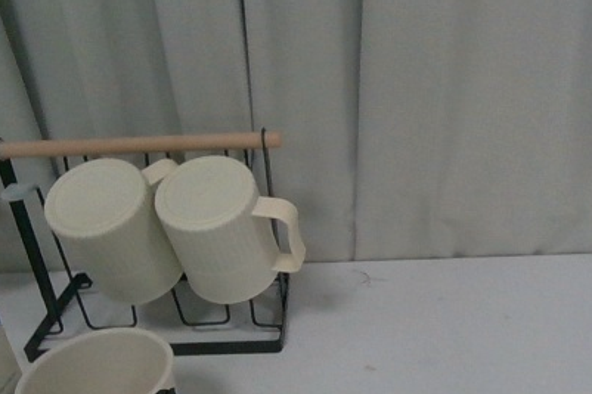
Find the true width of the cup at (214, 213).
It's about 8.8 cm across.

